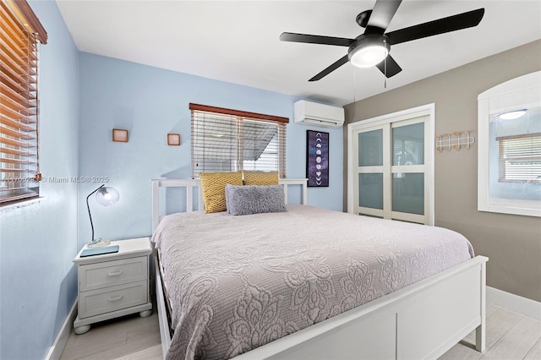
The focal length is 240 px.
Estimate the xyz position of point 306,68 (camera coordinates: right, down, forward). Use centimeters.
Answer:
(40, -126, 264)

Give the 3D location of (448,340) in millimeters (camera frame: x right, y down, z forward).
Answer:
(1075, 973, 1426)

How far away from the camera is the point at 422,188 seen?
308 cm

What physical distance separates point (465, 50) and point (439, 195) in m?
1.53

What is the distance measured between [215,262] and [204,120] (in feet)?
7.42

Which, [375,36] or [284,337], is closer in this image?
[284,337]

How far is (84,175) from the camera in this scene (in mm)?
2293

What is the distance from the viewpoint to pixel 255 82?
9.99 feet

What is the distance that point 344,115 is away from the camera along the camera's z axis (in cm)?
390

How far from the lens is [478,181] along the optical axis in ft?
7.99

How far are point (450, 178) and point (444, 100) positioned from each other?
2.95 feet

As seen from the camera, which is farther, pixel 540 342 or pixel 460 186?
pixel 460 186

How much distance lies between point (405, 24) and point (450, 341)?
2270 mm

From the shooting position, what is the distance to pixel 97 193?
84.7 inches

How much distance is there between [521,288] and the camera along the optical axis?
2168 millimetres

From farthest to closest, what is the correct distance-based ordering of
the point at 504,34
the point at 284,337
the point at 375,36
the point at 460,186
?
the point at 460,186 → the point at 504,34 → the point at 375,36 → the point at 284,337

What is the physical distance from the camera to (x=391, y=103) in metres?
3.30

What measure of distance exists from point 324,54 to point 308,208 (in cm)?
165

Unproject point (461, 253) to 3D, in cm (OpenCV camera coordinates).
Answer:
(129, 50, 158)

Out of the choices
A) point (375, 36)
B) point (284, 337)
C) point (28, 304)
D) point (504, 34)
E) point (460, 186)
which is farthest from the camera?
point (460, 186)

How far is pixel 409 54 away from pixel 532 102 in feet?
3.68

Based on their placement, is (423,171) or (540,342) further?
(423,171)

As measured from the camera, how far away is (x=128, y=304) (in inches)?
76.6
